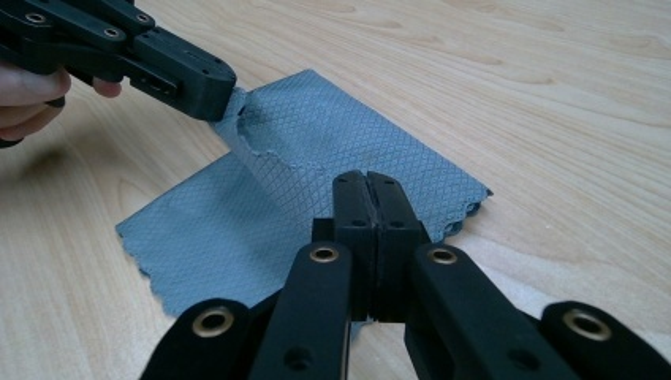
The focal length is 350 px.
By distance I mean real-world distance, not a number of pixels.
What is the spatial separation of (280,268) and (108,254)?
0.091m

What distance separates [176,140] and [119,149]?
0.038 meters

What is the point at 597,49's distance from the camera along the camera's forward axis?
219mm

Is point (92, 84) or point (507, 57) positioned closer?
point (92, 84)

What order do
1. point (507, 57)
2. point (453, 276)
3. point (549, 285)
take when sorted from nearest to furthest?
point (453, 276) < point (549, 285) < point (507, 57)

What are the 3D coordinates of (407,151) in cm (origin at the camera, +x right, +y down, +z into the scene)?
(3.3, -1.7, 15.6)

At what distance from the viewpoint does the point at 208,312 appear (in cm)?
5.7

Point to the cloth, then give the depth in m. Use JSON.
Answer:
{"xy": [317, 135], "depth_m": 0.186}

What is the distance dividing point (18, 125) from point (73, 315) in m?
0.102

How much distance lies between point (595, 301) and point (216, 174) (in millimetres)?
181

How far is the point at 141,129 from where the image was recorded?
0.229m

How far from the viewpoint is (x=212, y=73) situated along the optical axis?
0.467ft

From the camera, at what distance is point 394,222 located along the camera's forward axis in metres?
0.074

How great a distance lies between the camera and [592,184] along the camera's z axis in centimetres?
15.9

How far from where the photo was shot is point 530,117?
190 mm

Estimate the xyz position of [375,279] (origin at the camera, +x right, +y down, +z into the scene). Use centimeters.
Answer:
(0.9, 2.0, 7.8)

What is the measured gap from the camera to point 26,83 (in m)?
0.134

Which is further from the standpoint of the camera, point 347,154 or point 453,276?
point 347,154
